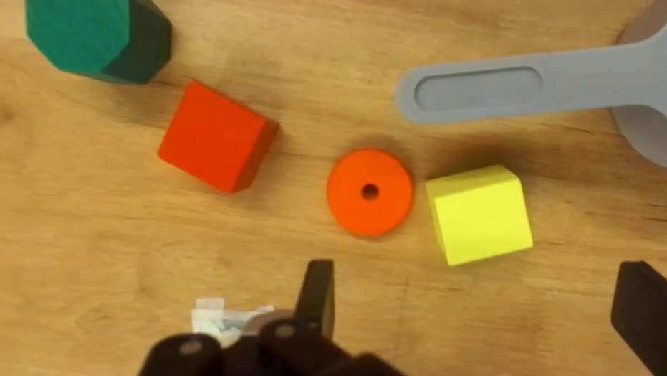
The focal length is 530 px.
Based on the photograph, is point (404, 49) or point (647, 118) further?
point (404, 49)

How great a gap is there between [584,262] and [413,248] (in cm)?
7.7

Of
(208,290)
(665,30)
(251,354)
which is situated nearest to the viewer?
(251,354)

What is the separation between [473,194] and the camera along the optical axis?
0.198 metres

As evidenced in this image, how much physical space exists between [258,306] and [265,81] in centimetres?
9.9

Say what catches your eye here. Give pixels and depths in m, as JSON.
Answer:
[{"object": "orange disc", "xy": [349, 198], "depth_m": 0.220}, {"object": "yellow block", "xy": [483, 219], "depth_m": 0.199}, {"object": "red block", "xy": [210, 137], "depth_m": 0.204}]

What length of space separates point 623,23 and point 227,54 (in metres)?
0.168

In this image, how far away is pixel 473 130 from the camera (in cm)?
22.5

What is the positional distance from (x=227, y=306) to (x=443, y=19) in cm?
15.6

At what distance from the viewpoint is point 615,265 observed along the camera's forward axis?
22.4 centimetres

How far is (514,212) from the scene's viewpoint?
0.648ft

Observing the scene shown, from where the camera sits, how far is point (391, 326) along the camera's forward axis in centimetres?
23.3

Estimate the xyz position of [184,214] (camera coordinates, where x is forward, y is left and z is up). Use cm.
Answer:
(23.7, 6.5, -1.2)

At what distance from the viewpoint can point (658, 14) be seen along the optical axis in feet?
0.581

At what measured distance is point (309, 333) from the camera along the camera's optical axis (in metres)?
0.114

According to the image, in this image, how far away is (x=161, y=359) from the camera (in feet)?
0.344

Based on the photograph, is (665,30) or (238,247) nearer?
(665,30)

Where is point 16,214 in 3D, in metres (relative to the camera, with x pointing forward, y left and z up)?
(0.242, 0.138, -0.012)
